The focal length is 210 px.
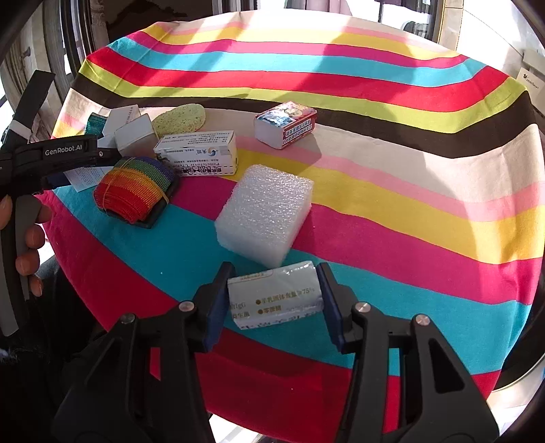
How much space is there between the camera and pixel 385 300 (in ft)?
0.370

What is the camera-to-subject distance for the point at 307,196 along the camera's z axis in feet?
0.427

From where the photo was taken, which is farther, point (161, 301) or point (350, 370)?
point (161, 301)

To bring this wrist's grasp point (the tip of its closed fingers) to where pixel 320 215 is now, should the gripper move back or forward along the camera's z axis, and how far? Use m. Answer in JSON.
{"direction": "forward", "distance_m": 0.024}

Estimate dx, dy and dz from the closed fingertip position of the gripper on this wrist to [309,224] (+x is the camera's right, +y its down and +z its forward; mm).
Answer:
(23, -28, 19)

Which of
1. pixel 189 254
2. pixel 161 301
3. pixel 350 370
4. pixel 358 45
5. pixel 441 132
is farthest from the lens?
pixel 358 45

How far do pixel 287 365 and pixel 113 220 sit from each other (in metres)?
0.180

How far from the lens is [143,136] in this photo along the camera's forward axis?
6.54 inches

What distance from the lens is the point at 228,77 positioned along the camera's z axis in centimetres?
34.6

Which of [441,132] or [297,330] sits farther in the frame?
[441,132]

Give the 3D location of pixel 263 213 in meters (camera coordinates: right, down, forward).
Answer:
(-0.007, 0.001, 0.121)

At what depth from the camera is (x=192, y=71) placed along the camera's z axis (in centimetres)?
37.4

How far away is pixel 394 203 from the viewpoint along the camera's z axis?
0.532 feet

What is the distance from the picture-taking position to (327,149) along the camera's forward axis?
20.6 cm

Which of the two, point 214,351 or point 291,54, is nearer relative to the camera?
point 214,351

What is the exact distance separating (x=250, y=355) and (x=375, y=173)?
0.183 m

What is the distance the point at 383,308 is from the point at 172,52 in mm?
672

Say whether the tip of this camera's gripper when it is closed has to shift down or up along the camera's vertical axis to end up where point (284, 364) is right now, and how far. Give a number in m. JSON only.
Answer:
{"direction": "down", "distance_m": 0.047}

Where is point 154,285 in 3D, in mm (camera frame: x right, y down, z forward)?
(-83, 50, 119)

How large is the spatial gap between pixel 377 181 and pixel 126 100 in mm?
534

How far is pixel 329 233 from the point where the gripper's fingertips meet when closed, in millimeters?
45

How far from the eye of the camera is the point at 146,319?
0.068 m

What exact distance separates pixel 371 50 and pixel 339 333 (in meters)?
0.455

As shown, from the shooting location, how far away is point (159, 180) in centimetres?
14.8

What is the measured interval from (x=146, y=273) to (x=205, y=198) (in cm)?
7.6

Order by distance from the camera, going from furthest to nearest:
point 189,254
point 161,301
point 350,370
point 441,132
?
point 441,132, point 189,254, point 161,301, point 350,370

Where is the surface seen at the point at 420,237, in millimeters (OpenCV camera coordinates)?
(118, 21, 141)
